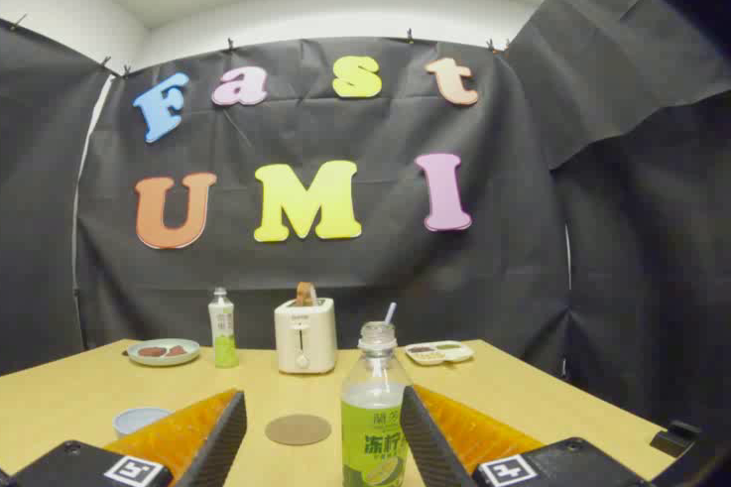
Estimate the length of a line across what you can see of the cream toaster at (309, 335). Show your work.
Actual size ≈ 13.0 cm
Opposite edges: (276, 337), (335, 335)
Size in the image = sqrt((335 - 276)^2 + (337 - 335)^2) = 59 px
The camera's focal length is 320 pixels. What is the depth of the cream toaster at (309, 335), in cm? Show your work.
Distance from the camera = focal length * actual size / size in the image = 320 * 13.0 / 59 = 70.5 cm
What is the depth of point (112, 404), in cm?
40.5
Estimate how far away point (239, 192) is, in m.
1.00
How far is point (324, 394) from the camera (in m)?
0.56
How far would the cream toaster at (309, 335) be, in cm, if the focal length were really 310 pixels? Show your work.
Distance from the camera = focal length * actual size / size in the image = 310 * 13.0 / 59 = 68.3 cm
